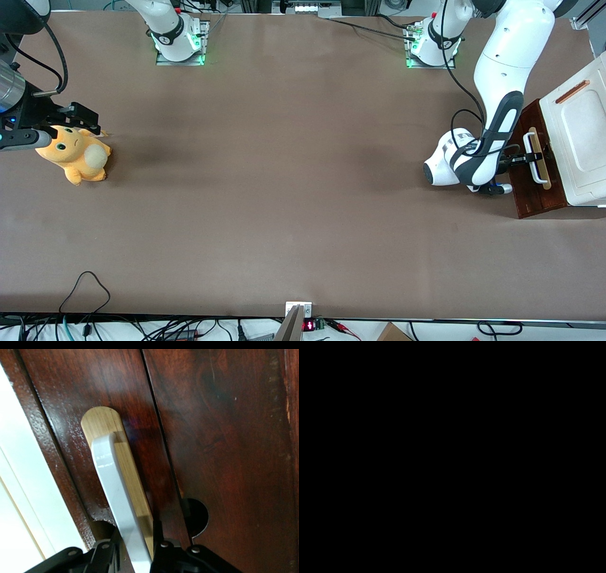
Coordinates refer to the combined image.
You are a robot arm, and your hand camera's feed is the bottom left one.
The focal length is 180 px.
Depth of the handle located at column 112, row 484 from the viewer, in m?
0.116m from the camera.
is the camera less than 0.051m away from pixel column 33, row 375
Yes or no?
No.
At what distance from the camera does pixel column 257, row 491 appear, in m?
I'd say 0.158m.
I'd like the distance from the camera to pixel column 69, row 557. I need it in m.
Around 0.102m.
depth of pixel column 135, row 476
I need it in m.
The depth is 0.141m.
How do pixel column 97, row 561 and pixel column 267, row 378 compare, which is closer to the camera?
Pixel column 97, row 561.
